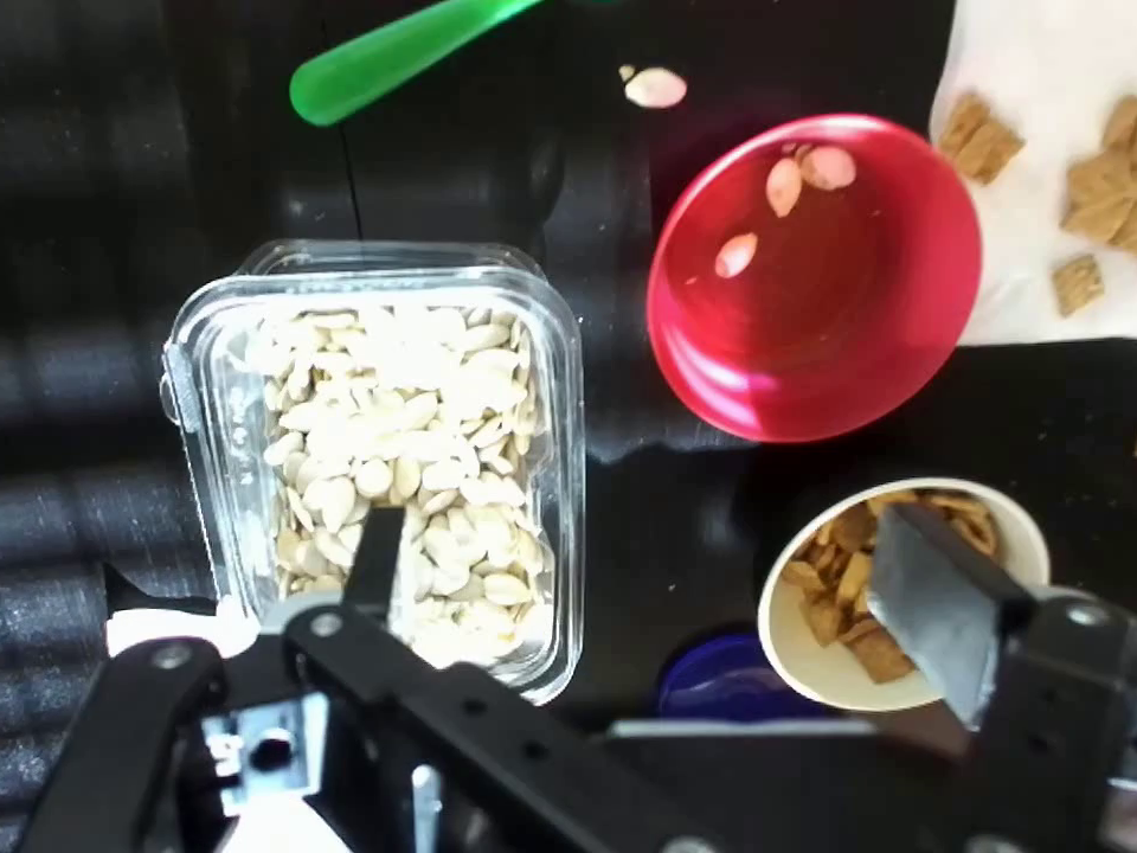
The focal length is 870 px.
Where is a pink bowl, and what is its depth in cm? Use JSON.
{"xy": [859, 307], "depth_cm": 35.9}
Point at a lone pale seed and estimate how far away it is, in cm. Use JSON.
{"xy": [656, 88], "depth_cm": 32.4}
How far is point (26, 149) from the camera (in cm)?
33.3
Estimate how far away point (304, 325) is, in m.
0.322
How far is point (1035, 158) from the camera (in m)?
0.335
